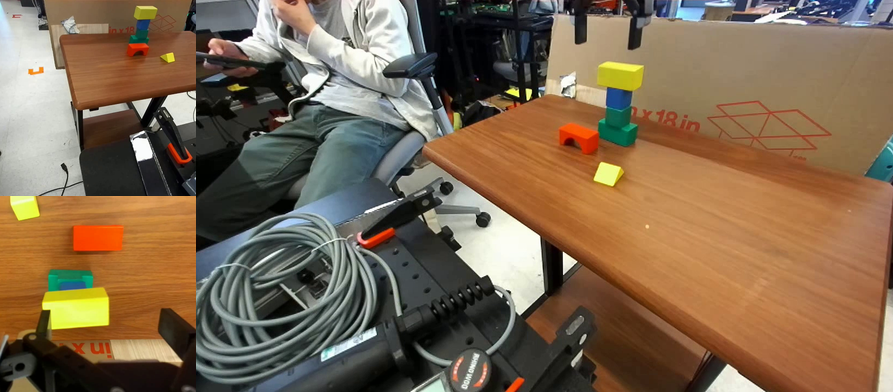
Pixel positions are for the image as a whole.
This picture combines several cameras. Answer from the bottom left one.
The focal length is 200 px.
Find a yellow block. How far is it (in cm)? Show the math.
Pixel: (79, 310)
Edge pixels: (74, 289), (77, 327)
Apparent size = sqrt((77 - 74)^2 + (327 - 289)^2) = 38 px
Real size: about 3.7 cm
Distance from the camera = focal length * real size / apparent size = 200 * 3.7 / 38 = 19.5 cm
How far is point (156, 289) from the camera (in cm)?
30.1
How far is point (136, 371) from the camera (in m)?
0.090
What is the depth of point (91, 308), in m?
0.182
